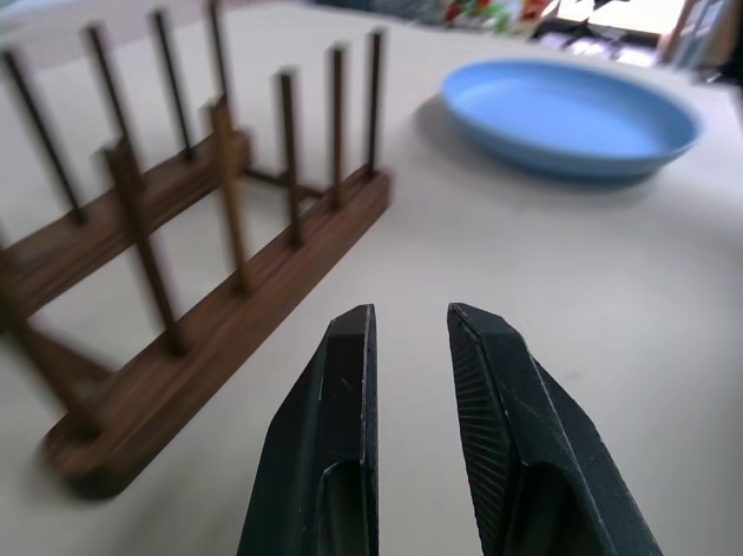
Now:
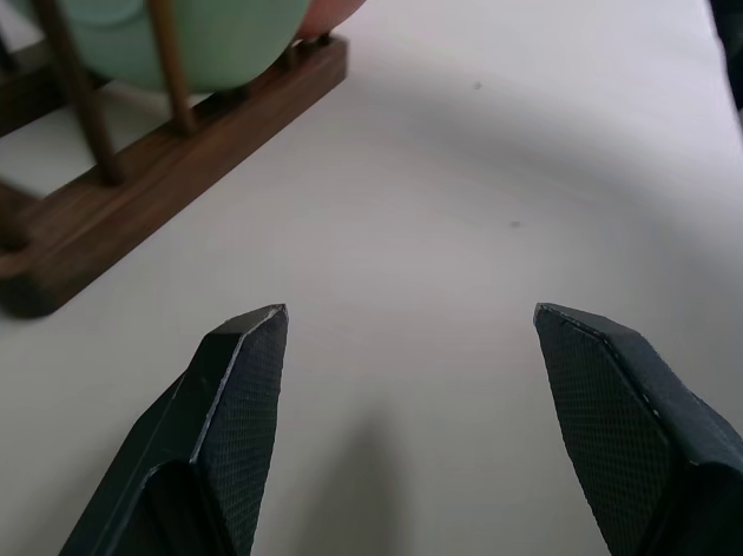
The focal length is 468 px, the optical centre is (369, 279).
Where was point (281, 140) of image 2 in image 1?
[332, 280]
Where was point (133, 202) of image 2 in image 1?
[199, 373]
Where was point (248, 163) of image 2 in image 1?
[302, 308]
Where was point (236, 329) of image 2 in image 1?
on the gripper
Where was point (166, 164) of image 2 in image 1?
[229, 327]
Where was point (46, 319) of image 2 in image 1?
[114, 503]
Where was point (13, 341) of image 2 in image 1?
[82, 531]
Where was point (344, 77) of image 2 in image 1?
[387, 207]
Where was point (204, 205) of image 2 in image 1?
[262, 360]
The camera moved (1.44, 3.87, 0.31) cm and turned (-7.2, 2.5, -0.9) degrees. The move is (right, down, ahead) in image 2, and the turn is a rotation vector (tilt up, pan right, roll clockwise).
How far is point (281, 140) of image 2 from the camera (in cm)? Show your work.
Same point in image 1: (332, 280)
Lens distortion: small
Without the rotation = (332, 280) rotated by (7.2, -2.5, 0.9) degrees = (311, 220)
Parallax in y = 220 − 140 = 80 px
Pixels from centre = 220 − 279 = -59 px
Depth = (focal length × move down − pixels from centre × move ahead) ÷ parallax = (468 × 3.87 − (-59) × 0.31) ÷ 80 = (1811.16 − (-18.29)) ÷ 80 = 1829.45 ÷ 80 = 22.9 cm
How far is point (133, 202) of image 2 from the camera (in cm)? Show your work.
Same point in image 1: (199, 373)
Lens distortion: small
Without the rotation = (199, 373) rotated by (7.2, -2.5, 0.9) degrees = (178, 311)
Parallax in y = 311 − 202 = 109 px
Pixels from centre = 311 − 279 = 32 px
Depth = (focal length × move down − pixels from centre × move ahead) ÷ parallax = (468 × 3.87 − 32 × 0.31) ÷ 109 = (1811.16 − 9.92) ÷ 109 = 1801.24 ÷ 109 = 16.5 cm
